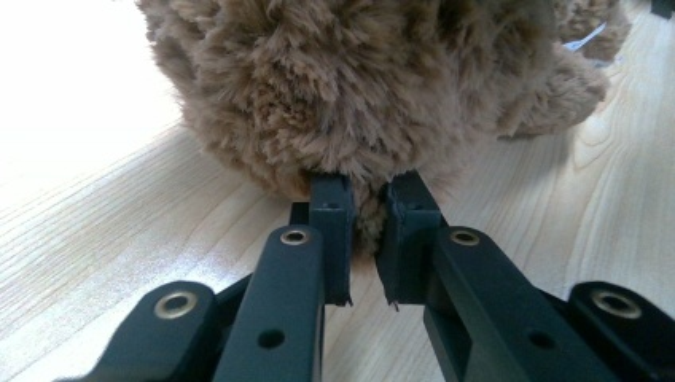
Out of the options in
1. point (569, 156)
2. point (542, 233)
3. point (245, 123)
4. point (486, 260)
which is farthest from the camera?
point (569, 156)

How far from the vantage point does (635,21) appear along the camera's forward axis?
318 millimetres

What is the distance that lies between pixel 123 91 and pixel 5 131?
4.8cm

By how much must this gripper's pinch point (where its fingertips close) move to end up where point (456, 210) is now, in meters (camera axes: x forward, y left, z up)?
(0.050, -0.046, -0.007)

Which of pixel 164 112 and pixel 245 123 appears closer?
pixel 245 123

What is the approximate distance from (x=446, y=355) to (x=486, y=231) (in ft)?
0.328

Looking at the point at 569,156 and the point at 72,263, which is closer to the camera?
the point at 72,263

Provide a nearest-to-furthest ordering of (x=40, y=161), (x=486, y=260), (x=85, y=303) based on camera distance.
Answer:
1. (x=486, y=260)
2. (x=85, y=303)
3. (x=40, y=161)

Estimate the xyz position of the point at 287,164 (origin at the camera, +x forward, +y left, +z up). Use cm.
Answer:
(9.4, 1.4, 0.7)

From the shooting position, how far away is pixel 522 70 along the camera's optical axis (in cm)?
9.9

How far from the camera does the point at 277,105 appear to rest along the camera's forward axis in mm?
87

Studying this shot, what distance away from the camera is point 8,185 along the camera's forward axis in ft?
0.433

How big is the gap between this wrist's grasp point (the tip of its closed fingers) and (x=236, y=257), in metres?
0.057

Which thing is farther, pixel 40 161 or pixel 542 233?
pixel 542 233

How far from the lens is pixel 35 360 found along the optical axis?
0.104 metres

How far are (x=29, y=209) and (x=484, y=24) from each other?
0.543 ft

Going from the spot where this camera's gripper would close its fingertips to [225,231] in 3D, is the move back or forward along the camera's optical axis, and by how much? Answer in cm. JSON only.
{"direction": "forward", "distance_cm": 2.5}

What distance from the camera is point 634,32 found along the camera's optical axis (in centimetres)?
30.4

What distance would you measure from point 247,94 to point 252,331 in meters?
0.059

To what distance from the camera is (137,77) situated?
0.570ft

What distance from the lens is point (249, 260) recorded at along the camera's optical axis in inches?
5.19

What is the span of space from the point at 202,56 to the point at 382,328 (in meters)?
0.106

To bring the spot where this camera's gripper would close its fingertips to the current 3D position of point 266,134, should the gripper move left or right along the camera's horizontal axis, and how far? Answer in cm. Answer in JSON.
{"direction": "left", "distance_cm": 2.9}

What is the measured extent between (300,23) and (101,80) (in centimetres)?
14.3

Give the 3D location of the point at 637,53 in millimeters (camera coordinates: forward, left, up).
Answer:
(284, -248, 114)

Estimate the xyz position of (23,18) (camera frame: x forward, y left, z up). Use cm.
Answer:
(18.3, 16.7, 9.2)

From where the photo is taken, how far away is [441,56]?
0.280ft
